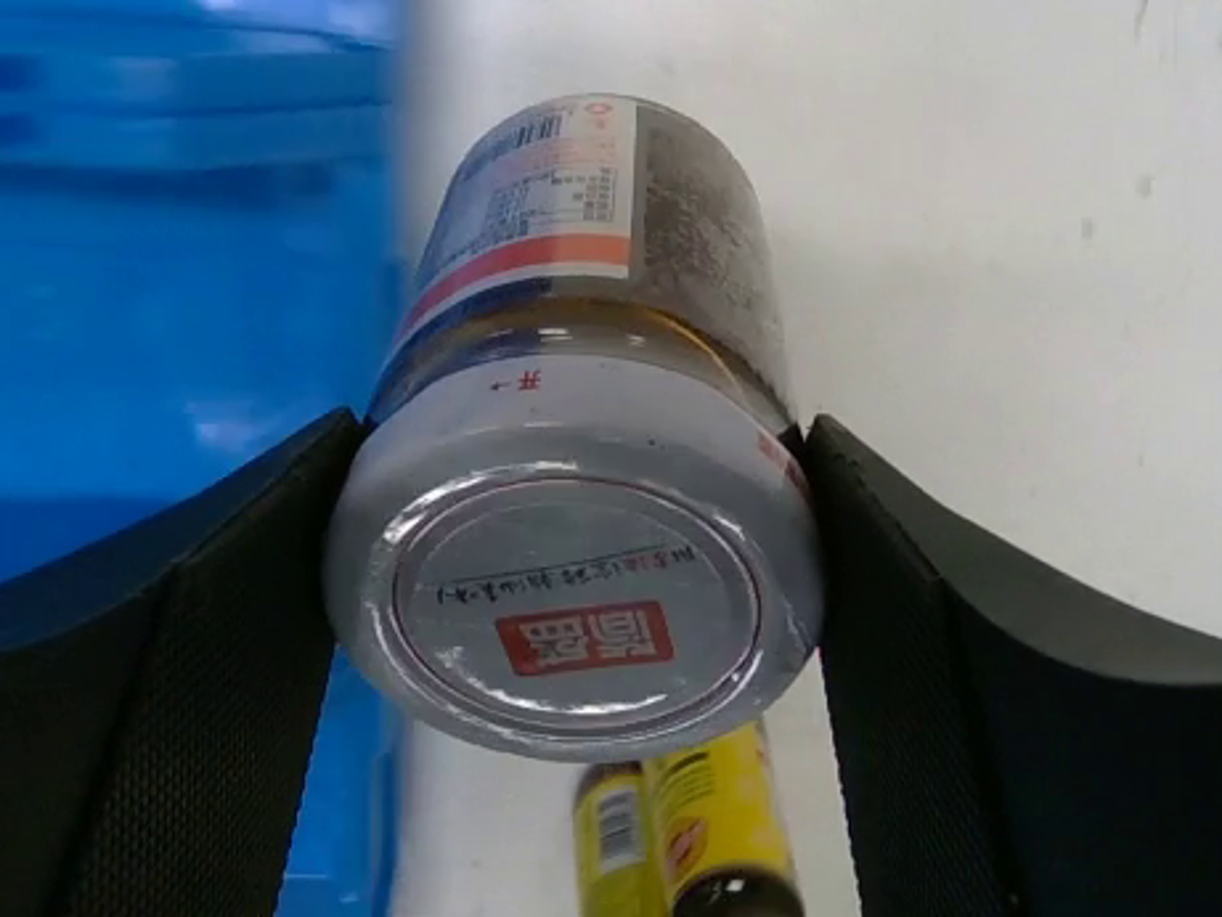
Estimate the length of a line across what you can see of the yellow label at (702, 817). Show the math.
Real size ≈ 3.7 cm
Edge pixels: (652, 829), (776, 801)
Apparent size = √((776 - 652)² + (829 - 801)²) = 127 px
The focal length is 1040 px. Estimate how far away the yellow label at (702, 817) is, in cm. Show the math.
Distance from the camera = focal length × real size / apparent size = 1040 × 3.7 / 127 = 30.3 cm
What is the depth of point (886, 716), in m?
0.10
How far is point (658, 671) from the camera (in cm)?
12.7
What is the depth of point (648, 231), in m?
0.14
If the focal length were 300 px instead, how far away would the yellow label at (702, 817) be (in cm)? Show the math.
Distance from the camera = focal length × real size / apparent size = 300 × 3.7 / 127 = 8.7 cm
